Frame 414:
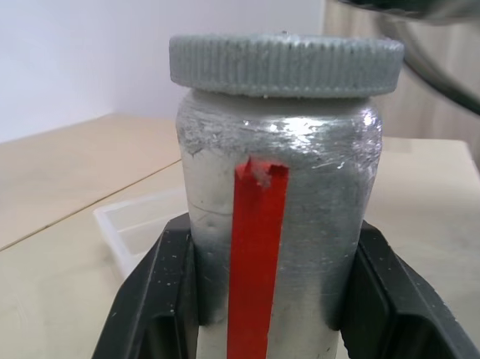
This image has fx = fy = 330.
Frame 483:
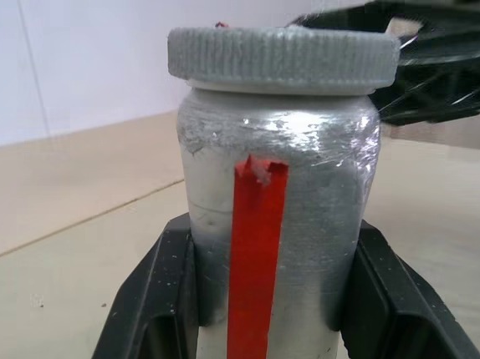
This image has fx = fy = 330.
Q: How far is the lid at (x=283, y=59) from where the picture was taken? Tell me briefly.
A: 2.2 in.
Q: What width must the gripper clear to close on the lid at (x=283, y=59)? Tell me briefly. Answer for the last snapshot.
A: Around 0.4 in across.
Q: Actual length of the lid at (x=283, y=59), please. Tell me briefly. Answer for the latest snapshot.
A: 1.8 in or so.
